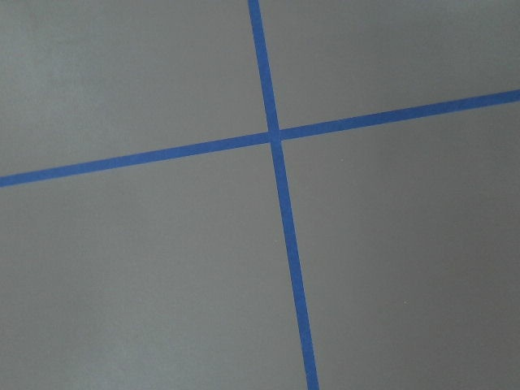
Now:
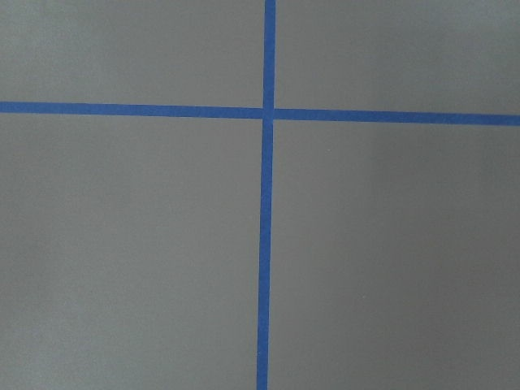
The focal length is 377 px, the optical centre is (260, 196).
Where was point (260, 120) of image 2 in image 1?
[268, 144]
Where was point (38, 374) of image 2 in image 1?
out of view
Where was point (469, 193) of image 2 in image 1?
[497, 178]
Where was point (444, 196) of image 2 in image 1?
[470, 185]
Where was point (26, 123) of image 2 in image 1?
[53, 188]
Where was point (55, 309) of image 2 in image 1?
[107, 358]
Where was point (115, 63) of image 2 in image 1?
[123, 117]
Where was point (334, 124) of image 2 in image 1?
[342, 134]
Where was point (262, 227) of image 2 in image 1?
[289, 248]
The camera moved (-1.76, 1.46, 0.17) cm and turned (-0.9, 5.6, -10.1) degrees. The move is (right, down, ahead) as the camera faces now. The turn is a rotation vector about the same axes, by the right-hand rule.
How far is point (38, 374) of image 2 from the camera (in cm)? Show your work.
In image 1: out of view, so can't triangulate
Depth ≈ 33.3 cm
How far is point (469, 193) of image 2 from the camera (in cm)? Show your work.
In image 1: (497, 178)
Lens distortion: small
Corrected for the turn = (497, 178) rotated by (0.9, -5.6, 10.1) degrees = (449, 210)
Disparity in x = 449 - 469 = -20 px
Pixels from centre = 449 - 260 = 189 px
Depth = (focal length · move right - pixels from centre · move ahead) / disparity = (377 · (-1.76) - 189 · 0.17) / (-20) = (-663.52 - 32.13) / (-20) = -695.65 / (-20) = 34.8 cm
